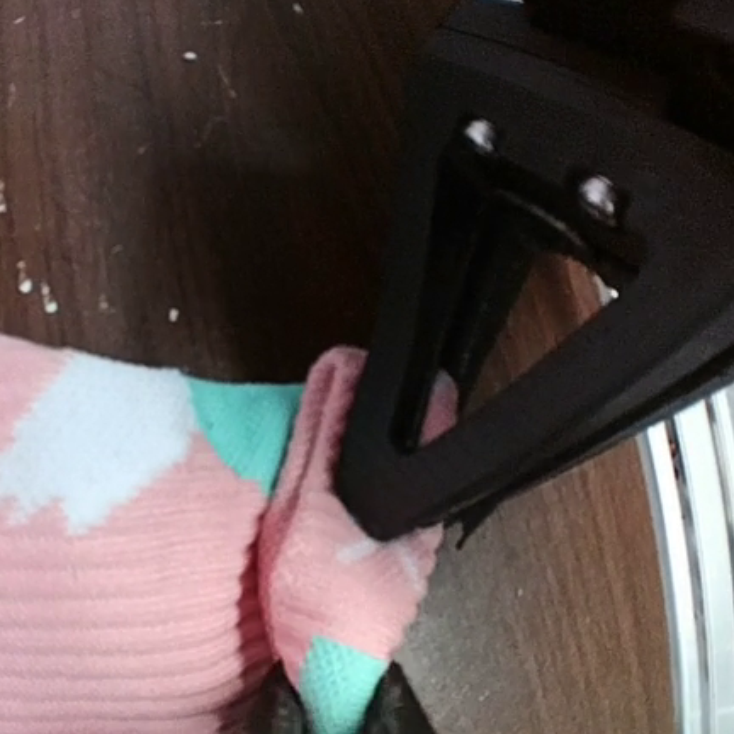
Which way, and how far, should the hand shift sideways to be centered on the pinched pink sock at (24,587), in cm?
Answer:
left: 4.8 centimetres
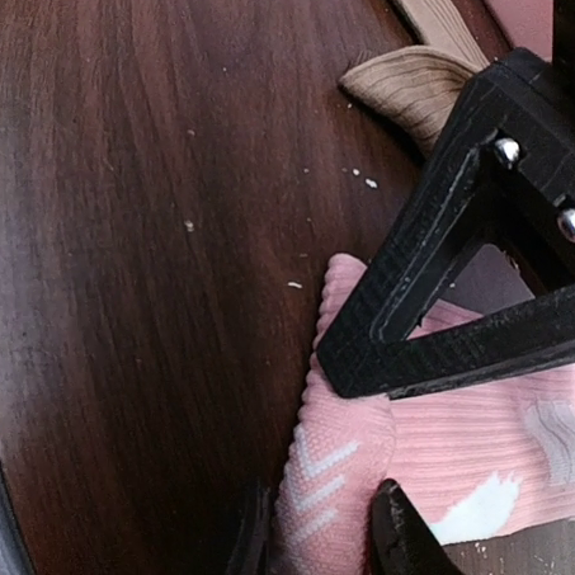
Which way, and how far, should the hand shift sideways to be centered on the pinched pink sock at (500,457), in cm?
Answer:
right: 6.1 centimetres
